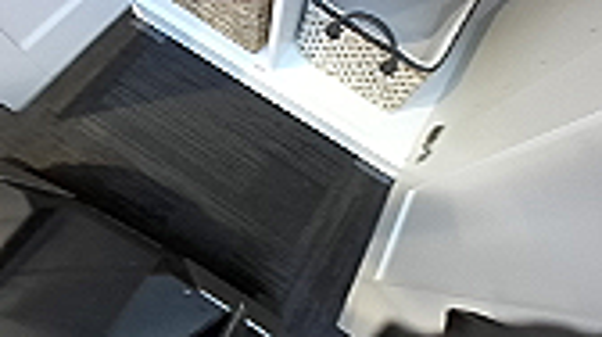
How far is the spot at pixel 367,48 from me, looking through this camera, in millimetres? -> 640
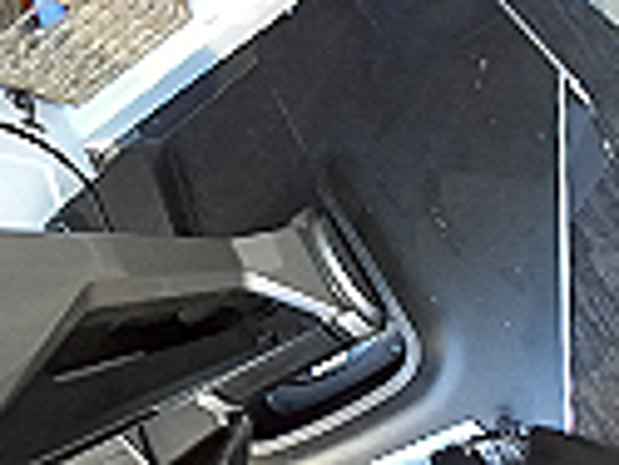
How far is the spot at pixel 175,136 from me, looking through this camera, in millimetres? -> 613
